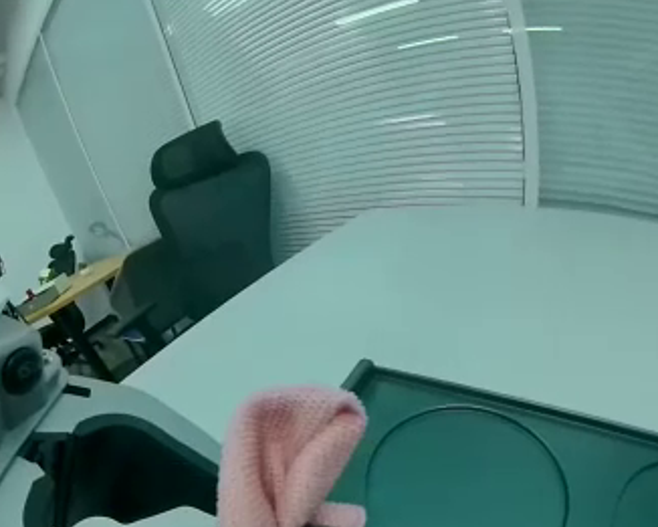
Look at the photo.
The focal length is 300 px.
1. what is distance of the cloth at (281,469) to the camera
Seen from the camera, the cloth at (281,469) lies at a depth of 0.080 m.
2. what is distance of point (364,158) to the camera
Seen from the camera, point (364,158) lies at a depth of 0.879 m.
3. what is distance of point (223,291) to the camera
Seen from the camera, point (223,291) lies at a depth of 1.090 m.
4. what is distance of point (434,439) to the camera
Seen from the camera, point (434,439) lies at a depth of 0.117 m.
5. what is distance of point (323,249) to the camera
Seen from the camera, point (323,249) lies at a depth of 0.641 m.
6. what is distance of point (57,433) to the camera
Seen from the camera, point (57,433) lies at a depth of 0.074 m.
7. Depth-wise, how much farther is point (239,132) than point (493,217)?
In this image, point (239,132) is behind point (493,217) by roughly 0.401 m.
